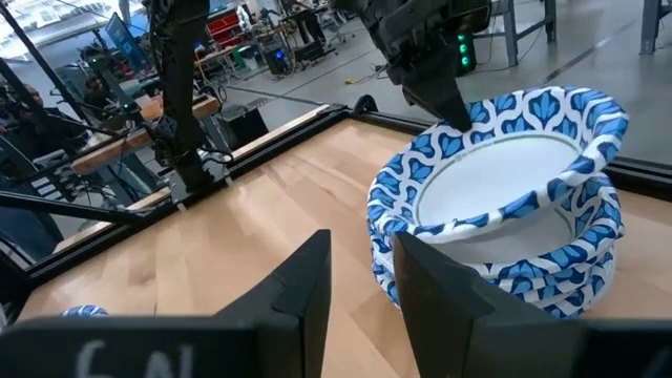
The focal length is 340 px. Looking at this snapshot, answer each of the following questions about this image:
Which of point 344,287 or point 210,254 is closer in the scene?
point 344,287

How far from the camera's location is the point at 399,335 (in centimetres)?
29.5

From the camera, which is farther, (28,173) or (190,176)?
(28,173)

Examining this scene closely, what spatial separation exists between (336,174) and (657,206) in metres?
0.408

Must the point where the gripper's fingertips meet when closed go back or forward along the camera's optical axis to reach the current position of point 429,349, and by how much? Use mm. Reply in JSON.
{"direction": "back", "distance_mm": 33}

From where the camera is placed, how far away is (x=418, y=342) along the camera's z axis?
0.275ft

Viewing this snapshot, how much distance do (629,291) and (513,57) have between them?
3.232 m

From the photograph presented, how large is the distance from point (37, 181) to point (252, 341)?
2.159m

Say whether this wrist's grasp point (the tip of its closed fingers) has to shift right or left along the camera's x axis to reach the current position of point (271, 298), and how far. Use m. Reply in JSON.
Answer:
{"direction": "left", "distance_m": 0.022}

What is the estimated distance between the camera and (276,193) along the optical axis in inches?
24.00

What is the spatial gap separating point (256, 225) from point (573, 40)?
353.6 cm

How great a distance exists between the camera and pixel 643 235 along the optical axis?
0.959 feet

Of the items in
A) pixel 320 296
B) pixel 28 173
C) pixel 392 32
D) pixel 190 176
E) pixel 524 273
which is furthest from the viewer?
pixel 28 173

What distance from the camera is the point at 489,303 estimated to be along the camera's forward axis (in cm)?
6.1

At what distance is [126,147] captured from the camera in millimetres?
1637

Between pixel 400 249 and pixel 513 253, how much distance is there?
0.442ft

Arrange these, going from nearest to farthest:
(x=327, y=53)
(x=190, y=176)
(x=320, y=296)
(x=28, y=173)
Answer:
(x=320, y=296) < (x=190, y=176) < (x=28, y=173) < (x=327, y=53)

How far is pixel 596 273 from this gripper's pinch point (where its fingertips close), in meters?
0.181

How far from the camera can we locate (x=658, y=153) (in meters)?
1.517

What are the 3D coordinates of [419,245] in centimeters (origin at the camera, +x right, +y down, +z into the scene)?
(2.3, 1.6, 9.1)

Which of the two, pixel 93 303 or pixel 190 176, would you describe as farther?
pixel 190 176

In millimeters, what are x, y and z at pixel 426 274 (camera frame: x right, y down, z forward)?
(21, 20, 76)

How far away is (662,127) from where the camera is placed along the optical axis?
1655 millimetres

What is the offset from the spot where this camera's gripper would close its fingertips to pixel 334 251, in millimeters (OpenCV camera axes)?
(-11, 62, 313)

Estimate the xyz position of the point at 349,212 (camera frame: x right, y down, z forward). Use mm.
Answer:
(20, 37, 482)

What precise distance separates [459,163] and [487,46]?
351.2 centimetres

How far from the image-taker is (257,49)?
5.075 metres
